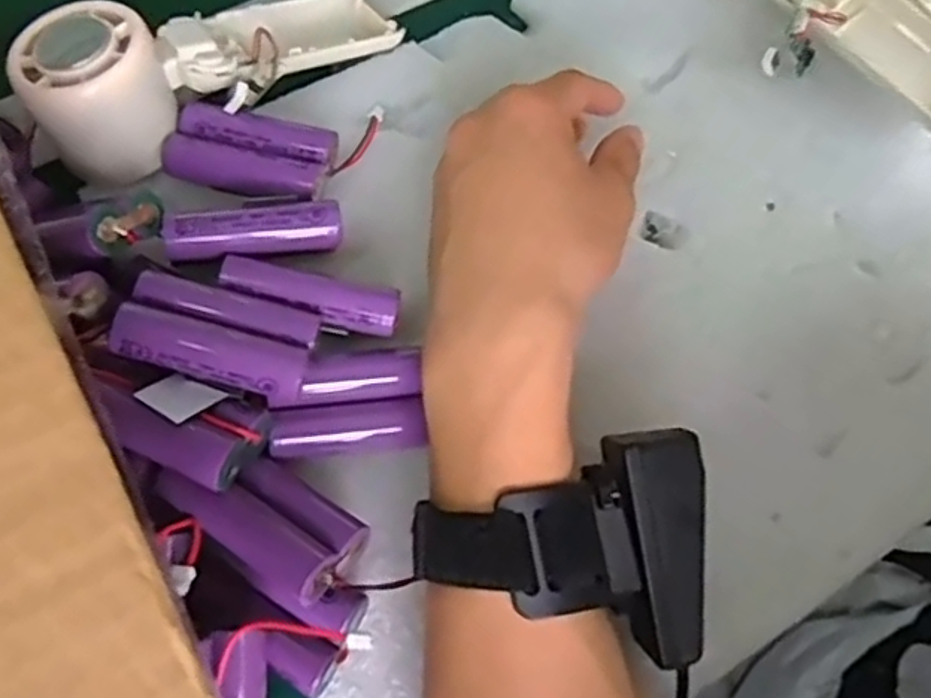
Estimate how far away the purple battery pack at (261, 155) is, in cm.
35.0
